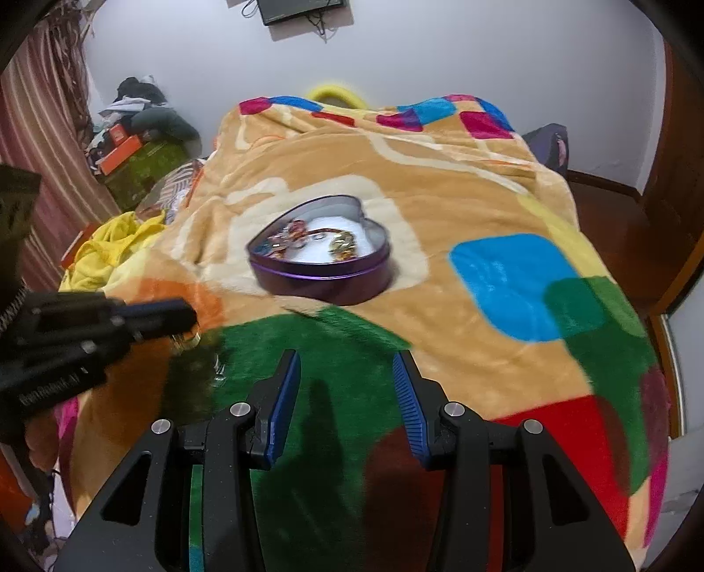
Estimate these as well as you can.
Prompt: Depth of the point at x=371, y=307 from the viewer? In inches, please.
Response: 6.6 inches

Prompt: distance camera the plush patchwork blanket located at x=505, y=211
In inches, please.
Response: 8.0 inches

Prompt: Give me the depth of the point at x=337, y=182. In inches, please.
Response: 10.7 inches

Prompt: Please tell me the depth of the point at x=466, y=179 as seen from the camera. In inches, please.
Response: 10.0 inches

